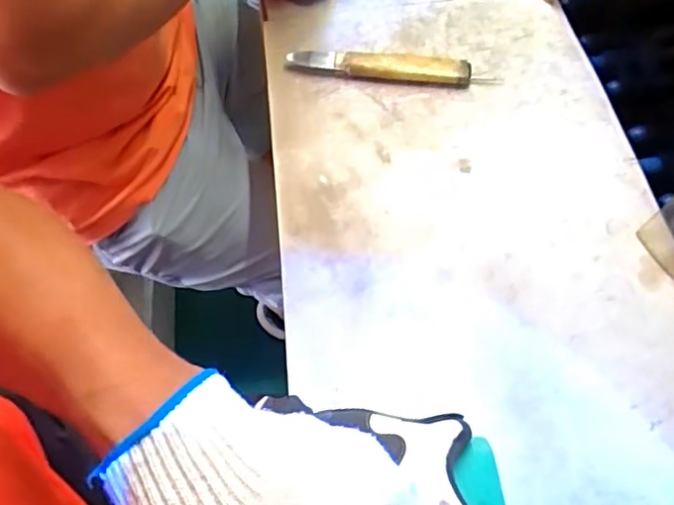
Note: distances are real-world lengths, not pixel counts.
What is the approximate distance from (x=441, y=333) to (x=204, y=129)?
0.431m

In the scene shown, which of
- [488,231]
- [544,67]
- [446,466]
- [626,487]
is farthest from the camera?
[544,67]

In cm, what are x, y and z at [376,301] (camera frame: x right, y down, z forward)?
(2.8, 3.5, 42.9)

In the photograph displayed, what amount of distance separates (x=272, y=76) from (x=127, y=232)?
0.232 metres

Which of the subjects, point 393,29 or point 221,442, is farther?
point 393,29

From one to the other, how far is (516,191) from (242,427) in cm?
31.5

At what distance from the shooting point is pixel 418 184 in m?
0.480

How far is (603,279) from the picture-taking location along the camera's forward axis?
0.434 metres

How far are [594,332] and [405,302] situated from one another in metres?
0.131

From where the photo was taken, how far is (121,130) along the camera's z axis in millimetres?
636

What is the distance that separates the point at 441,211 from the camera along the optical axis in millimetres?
464

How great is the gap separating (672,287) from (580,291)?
0.208 feet

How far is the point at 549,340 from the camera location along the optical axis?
0.410m

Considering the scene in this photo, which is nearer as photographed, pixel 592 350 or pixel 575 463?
pixel 575 463

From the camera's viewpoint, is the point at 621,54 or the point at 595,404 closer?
the point at 595,404

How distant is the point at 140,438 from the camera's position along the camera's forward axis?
22.9 cm

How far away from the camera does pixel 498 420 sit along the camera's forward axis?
38.1 centimetres

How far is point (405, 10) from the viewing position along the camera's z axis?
596 millimetres

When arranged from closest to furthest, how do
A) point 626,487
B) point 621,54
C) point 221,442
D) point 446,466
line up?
1. point 221,442
2. point 446,466
3. point 626,487
4. point 621,54

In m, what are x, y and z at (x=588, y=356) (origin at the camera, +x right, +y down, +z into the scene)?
(0.170, 0.071, 0.402)

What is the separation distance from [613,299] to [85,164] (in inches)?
20.20

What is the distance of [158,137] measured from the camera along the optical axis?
2.179 feet

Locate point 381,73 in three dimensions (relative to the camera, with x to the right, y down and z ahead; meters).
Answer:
(0.040, -0.163, 0.540)
